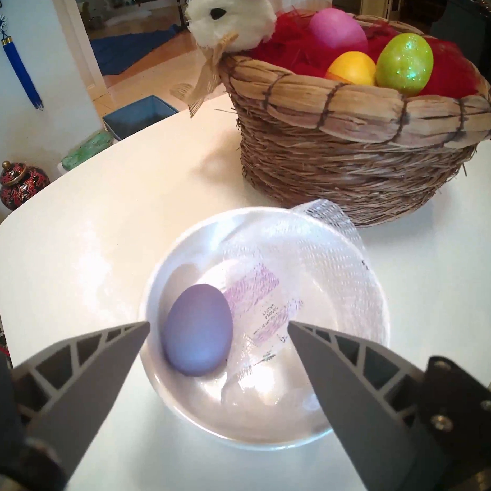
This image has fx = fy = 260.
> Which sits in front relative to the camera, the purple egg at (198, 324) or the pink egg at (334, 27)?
The purple egg
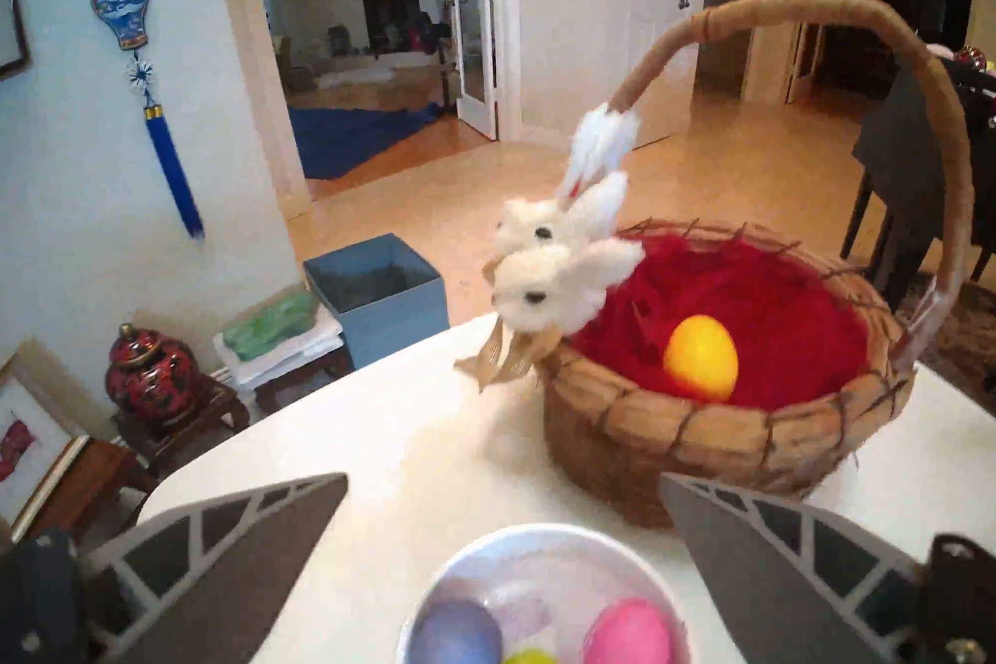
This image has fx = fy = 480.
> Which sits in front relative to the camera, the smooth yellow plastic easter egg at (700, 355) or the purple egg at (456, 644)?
The purple egg
